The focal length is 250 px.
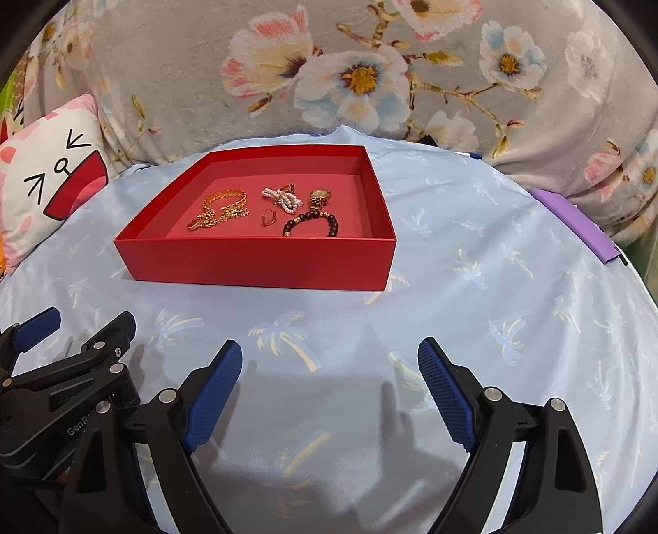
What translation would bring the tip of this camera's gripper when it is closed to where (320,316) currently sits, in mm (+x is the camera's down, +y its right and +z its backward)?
(-8, -8, -50)

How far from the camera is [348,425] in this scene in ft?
0.399

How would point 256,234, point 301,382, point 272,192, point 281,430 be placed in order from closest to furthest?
point 281,430, point 301,382, point 256,234, point 272,192

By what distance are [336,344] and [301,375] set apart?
32 millimetres

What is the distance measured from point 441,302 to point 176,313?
0.695ft

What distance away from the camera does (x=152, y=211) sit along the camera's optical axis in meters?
0.221

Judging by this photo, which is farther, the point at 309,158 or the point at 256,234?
the point at 309,158

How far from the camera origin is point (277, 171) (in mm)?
362

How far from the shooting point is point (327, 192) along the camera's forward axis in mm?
292

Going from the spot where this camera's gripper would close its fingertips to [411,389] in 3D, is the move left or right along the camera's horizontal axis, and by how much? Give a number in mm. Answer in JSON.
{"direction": "right", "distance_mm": 48}

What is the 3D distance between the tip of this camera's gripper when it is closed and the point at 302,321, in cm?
5.1

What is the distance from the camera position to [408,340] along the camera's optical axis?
16.5cm

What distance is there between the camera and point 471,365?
0.147 meters

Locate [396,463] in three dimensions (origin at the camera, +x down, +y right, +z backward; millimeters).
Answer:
(98, 34, -104)

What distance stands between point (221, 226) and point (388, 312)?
0.204 metres

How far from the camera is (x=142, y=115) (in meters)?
0.363

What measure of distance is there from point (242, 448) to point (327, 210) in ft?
0.825

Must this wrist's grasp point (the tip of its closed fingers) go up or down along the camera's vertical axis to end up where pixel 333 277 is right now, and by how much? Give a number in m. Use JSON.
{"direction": "up", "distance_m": 0.035}

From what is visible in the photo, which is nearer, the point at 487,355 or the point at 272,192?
the point at 487,355

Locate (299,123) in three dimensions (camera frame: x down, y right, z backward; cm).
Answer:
(-31.0, -6.3, -44.5)

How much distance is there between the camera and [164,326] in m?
0.163

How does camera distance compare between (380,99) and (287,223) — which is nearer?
(287,223)

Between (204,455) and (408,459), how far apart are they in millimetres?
110

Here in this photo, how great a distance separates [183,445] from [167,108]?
0.599 m

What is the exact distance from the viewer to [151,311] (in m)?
0.173

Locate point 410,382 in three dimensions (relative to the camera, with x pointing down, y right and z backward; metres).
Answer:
(0.065, 0.049, -0.141)

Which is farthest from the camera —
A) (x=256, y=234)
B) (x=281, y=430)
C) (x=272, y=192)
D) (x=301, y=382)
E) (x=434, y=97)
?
(x=434, y=97)
